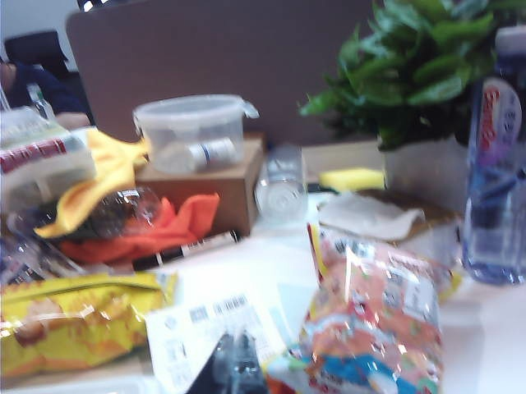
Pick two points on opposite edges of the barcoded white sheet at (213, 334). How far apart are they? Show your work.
Actual size ≈ 10.4 cm
Edge pixels: (151, 359), (268, 313)
Size in pixels = √((268 − 151)² + (359 − 313)²) = 126 px
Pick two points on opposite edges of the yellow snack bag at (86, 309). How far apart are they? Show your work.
Actual size ≈ 8.6 cm
Edge pixels: (83, 276), (93, 365)
Size in pixels = √((93 − 83)² + (365 − 276)²) = 90 px
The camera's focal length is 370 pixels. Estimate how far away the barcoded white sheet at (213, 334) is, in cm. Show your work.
Depth = focal length × actual size ÷ size in pixels = 370 × 10.4 ÷ 126 = 30.5 cm
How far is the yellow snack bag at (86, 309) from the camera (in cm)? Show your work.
Depth = focal length × actual size ÷ size in pixels = 370 × 8.6 ÷ 90 = 35.4 cm
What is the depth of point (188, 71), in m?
0.70
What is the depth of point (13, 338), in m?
0.31
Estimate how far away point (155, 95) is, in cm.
73.2
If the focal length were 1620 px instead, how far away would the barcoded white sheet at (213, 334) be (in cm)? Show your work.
Depth = focal length × actual size ÷ size in pixels = 1620 × 10.4 ÷ 126 = 133.7 cm
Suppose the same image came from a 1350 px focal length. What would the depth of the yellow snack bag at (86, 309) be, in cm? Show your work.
Depth = focal length × actual size ÷ size in pixels = 1350 × 8.6 ÷ 90 = 129.0 cm
